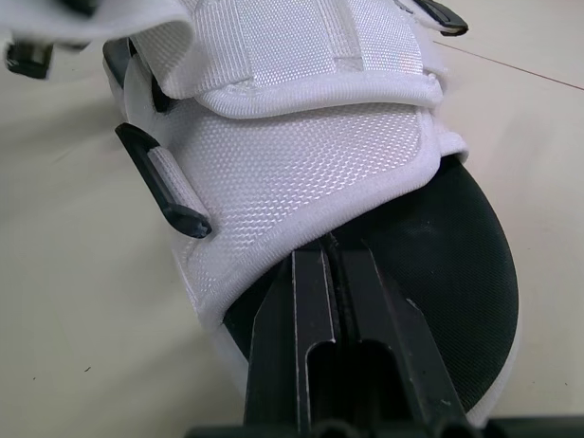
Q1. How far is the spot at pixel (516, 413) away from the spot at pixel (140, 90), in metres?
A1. About 0.152 metres

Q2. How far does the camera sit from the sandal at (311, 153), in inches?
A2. About 3.7 inches

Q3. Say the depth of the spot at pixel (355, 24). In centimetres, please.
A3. About 10.6 centimetres

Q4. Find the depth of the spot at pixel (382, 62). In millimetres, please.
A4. About 102 millimetres

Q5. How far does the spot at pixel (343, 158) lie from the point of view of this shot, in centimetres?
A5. About 9.4 centimetres

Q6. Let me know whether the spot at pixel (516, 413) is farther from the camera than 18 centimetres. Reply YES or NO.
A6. NO

